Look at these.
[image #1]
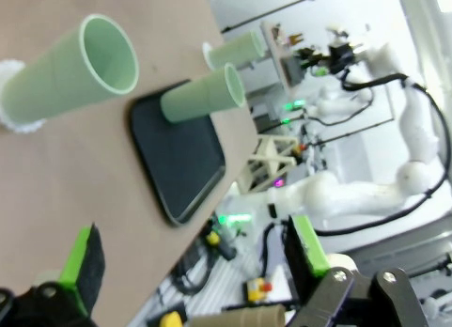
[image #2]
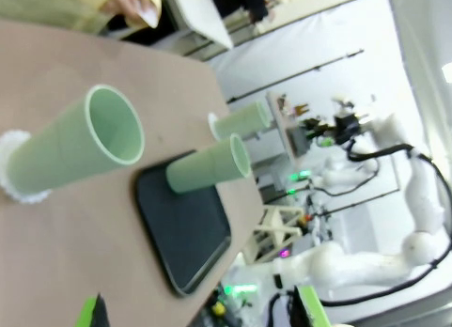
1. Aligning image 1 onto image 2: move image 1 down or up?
Down
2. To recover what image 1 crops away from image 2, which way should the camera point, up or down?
Up
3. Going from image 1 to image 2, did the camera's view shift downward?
No
